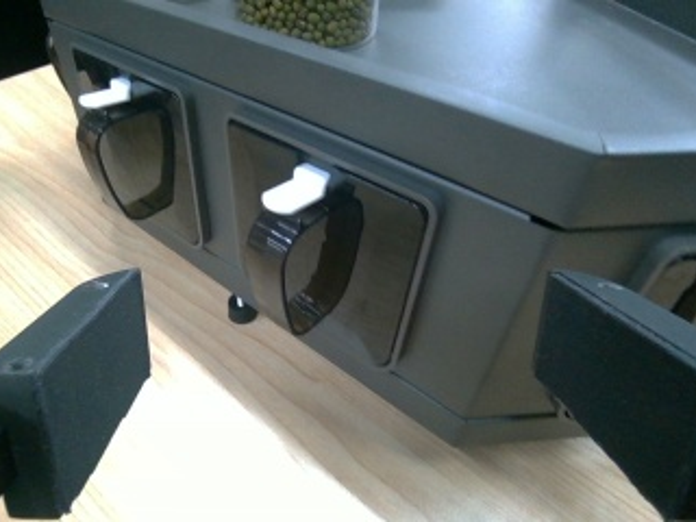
[INFO] real distance the white lever at (303, 188) to the surface at (162, 460): 14 centimetres
[INFO] depth reading for the white lever at (303, 188): 14 centimetres
[INFO] depth reading for the surface at (296, 151): 15 centimetres
[INFO] distance camera to the surface at (162, 460): 20 centimetres
[INFO] the surface at (642, 40) range from camera: 23 centimetres
[INFO] range to the surface at (340, 288): 17 centimetres
[INFO] depth to the surface at (460, 177): 12 centimetres
